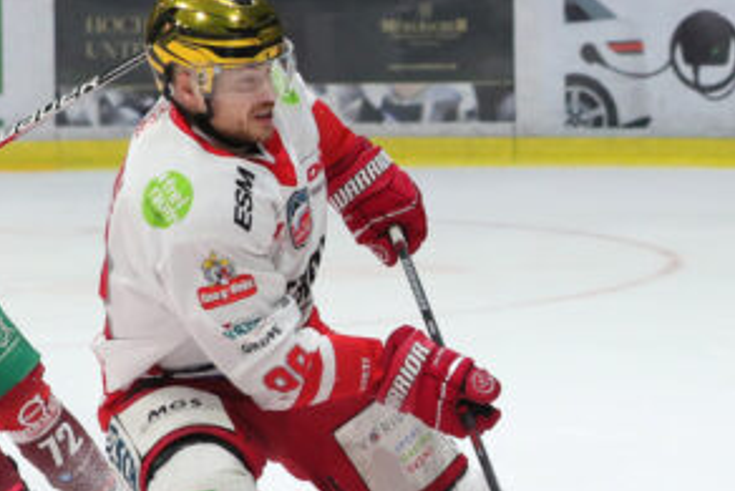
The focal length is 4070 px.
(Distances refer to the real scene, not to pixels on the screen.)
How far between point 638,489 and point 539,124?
1288 centimetres

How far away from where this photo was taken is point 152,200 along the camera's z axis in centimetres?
501

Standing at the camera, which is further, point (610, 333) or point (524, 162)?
point (524, 162)

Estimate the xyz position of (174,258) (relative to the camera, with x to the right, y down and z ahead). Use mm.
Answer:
(-233, 15, 4939)

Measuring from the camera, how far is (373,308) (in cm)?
1200

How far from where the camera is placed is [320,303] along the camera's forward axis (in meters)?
12.3

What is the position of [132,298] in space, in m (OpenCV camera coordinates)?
(-0.30, 0.07, 5.28)

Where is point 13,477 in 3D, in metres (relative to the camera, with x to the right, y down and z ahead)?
(-0.61, 0.40, 6.99)

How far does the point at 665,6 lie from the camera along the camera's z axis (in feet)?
65.7

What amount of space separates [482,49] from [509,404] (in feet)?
36.9

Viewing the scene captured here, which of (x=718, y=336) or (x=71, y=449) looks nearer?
(x=71, y=449)

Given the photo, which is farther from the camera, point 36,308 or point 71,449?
point 36,308

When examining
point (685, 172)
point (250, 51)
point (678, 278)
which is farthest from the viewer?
point (685, 172)

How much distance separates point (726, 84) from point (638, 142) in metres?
0.59

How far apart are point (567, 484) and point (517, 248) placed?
6.88 m

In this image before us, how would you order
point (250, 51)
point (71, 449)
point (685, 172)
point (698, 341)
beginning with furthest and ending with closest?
point (685, 172)
point (698, 341)
point (71, 449)
point (250, 51)

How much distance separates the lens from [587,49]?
2028 cm

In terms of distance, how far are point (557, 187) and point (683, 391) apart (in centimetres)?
913

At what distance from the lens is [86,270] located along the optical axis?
1383 cm

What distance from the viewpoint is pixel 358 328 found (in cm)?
1132

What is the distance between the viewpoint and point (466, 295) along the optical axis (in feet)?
41.0

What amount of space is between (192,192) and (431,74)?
15585mm

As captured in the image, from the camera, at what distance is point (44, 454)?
24.0ft
